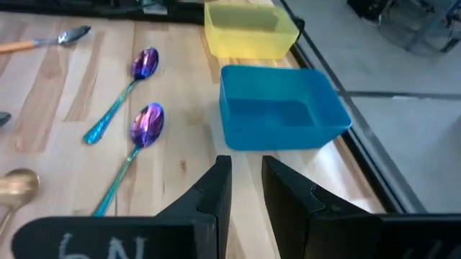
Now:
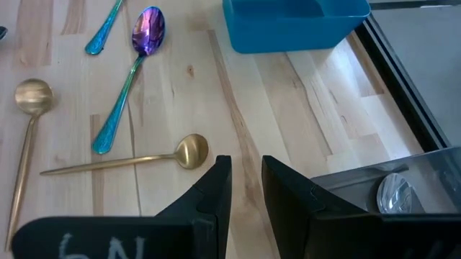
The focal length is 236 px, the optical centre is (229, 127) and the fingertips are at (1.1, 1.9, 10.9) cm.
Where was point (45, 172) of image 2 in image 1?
out of view
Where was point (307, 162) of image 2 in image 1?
out of view
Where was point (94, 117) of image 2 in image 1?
[77, 212]
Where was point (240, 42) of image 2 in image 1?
[234, 141]
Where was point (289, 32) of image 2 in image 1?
[280, 135]
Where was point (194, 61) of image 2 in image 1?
[188, 156]
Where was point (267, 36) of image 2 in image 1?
[259, 137]
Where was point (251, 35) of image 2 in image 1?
[244, 136]
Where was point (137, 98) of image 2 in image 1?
[126, 193]
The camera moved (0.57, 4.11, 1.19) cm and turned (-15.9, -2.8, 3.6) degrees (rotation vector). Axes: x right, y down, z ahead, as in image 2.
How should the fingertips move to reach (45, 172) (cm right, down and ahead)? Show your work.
In image 1: out of view, so can't triangulate
Depth ≈ 24.3 cm
Right of the camera ≈ -19.3 cm
Down from the camera ≈ 4.8 cm
Offset = (right, down, depth) - fingertips = (-19.3, 4.8, 24.3) - (1.1, 1.9, 10.9) = (-20.4, 2.9, 13.4) cm
Would closing now pinch that exact spot? no
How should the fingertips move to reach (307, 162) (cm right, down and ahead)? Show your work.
In image 1: out of view, so can't triangulate
Depth ≈ 28.1 cm
Right of the camera ≈ 9.5 cm
Down from the camera ≈ 4.2 cm
Offset = (right, down, depth) - fingertips = (9.5, 4.2, 28.1) - (1.1, 1.9, 10.9) = (8.4, 2.3, 17.2) cm
Would closing now pinch that exact spot? no
